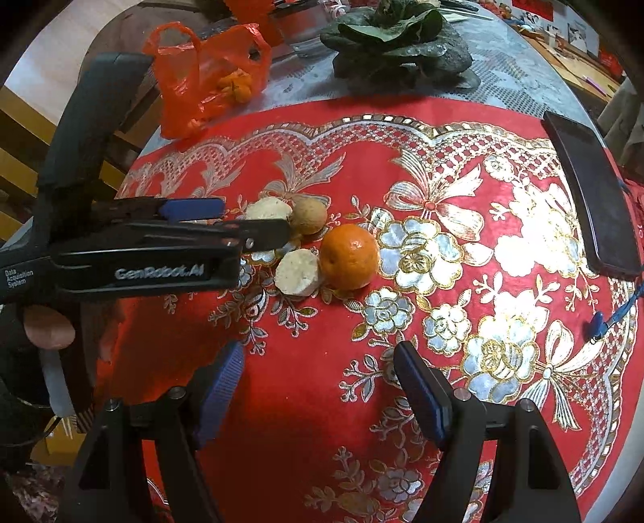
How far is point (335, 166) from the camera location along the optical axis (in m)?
0.182

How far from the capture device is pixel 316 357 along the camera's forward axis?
0.144 meters

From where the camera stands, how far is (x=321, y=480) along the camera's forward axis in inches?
4.59

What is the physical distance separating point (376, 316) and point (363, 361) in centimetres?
2.7

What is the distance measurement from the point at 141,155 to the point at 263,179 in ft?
1.510

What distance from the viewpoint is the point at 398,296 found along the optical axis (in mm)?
137

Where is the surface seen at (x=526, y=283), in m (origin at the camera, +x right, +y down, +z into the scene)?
(0.125, 0.004, 0.109)

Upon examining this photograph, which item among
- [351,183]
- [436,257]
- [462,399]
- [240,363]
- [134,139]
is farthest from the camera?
[134,139]

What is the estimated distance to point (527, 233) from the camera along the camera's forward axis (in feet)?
0.378

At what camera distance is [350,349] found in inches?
5.44

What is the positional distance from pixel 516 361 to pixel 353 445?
0.106 meters

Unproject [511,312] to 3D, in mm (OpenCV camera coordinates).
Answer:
(111, 20, 109)

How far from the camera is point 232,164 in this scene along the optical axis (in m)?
0.234

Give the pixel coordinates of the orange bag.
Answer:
(209, 77)

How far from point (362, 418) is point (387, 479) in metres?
0.045

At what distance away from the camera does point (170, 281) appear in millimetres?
83

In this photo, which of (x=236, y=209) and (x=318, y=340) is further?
(x=236, y=209)

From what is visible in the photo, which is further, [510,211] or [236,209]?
[236,209]
